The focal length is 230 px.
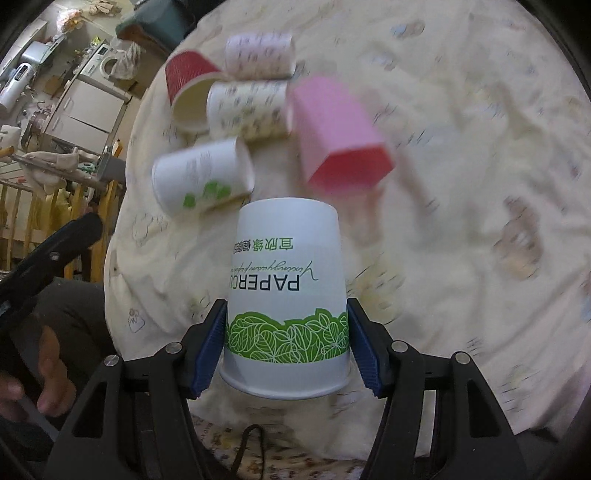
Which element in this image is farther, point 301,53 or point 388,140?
point 301,53

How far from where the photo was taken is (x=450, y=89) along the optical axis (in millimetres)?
141

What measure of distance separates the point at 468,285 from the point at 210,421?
0.286m

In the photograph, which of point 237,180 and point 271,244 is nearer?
point 271,244

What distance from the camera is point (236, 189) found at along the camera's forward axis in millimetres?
189

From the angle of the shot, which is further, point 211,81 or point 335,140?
point 211,81

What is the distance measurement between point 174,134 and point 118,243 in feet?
0.562

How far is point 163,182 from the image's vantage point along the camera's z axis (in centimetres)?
17.4

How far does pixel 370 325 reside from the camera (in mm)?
87

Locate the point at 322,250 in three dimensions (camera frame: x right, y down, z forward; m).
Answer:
(0.015, 0.002, 0.097)

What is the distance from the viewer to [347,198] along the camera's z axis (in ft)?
0.590

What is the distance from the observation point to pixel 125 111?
5.585 ft

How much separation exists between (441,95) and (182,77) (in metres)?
0.278

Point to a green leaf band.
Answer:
(287, 343)

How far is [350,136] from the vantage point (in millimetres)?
127

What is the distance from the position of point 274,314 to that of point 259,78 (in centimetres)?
25.6

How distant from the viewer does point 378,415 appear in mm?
138

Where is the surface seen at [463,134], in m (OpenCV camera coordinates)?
(0.160, -0.101, 0.140)
